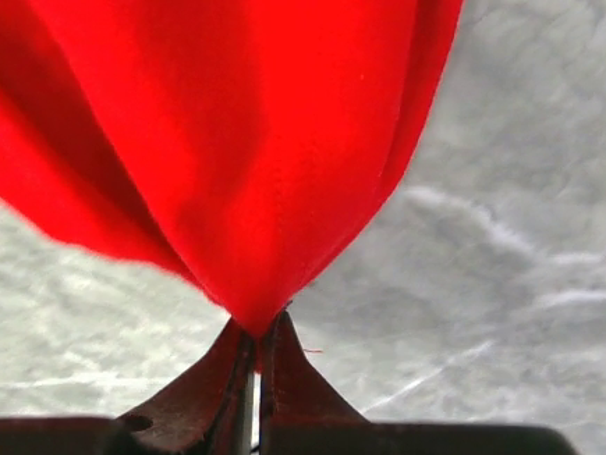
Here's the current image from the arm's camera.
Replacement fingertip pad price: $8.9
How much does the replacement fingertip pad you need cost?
It costs $8.9.
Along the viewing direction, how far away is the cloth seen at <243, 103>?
0.11 m
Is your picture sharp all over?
No, parts of it look soft and blurry.
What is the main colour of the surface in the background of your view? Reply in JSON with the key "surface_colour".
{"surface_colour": "grey"}
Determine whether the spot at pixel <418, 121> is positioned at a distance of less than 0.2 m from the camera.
yes
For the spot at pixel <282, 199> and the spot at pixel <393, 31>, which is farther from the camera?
the spot at pixel <282, 199>
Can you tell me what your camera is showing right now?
My gripper's fingers are at the bottom of the view, pinching a piece of red fabric above a grey, marble-patterned surface.
